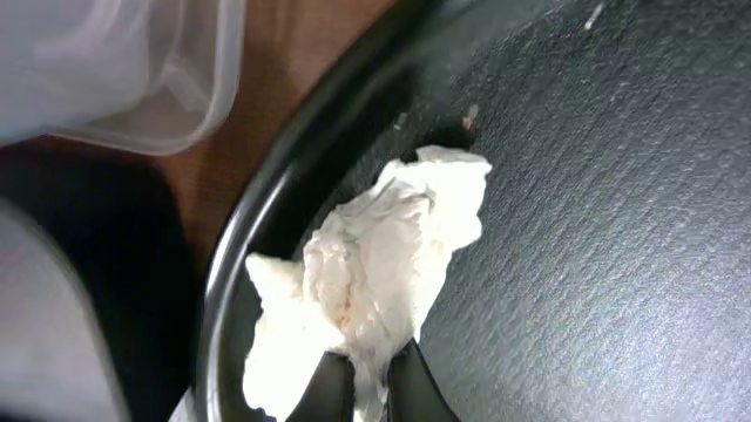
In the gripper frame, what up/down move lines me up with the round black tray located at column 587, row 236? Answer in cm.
Up 2.5 cm
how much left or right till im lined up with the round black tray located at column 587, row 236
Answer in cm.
Right 5.3 cm
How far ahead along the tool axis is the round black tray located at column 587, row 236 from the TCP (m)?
0.011 m
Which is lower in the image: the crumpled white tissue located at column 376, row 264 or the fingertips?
The fingertips
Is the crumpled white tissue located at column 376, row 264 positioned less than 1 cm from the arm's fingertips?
No
